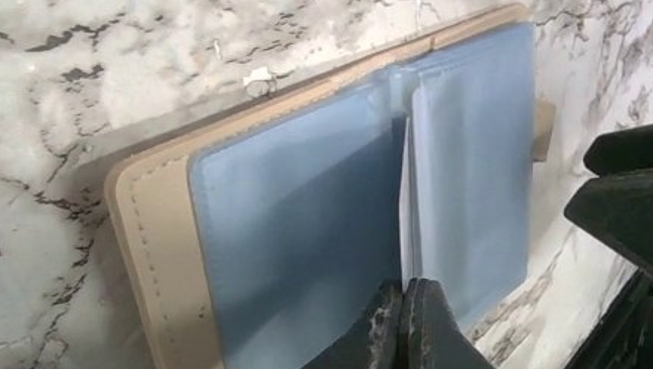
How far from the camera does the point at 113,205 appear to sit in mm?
122

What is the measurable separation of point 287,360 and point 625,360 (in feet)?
1.03

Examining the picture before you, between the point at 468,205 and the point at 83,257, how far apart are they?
0.11 meters

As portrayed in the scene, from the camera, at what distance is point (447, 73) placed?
0.18 metres

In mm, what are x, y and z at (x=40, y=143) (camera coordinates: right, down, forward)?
(-47, -7, 118)

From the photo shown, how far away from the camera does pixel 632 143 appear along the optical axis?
210 mm

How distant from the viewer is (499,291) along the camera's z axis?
230 mm

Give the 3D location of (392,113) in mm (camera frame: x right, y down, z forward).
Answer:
(18, -18, 167)

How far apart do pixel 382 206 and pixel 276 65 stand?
0.05 m

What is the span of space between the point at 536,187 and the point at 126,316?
17.9cm

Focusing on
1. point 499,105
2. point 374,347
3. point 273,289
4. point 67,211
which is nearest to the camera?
point 374,347

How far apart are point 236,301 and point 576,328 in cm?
25.4

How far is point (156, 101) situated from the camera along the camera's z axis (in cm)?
13.1

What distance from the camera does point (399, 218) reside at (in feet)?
0.57

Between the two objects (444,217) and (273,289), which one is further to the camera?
(444,217)

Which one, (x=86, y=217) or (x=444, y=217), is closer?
(x=86, y=217)

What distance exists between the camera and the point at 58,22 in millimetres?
116

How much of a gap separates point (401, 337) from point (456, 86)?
97 mm

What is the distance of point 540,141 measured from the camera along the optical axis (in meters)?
0.24

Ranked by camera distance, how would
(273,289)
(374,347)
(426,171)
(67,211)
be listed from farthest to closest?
(426,171), (273,289), (67,211), (374,347)

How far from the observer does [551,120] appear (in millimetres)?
253

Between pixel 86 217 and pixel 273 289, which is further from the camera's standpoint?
pixel 273 289

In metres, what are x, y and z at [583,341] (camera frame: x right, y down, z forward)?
(0.149, 0.091, 0.350)
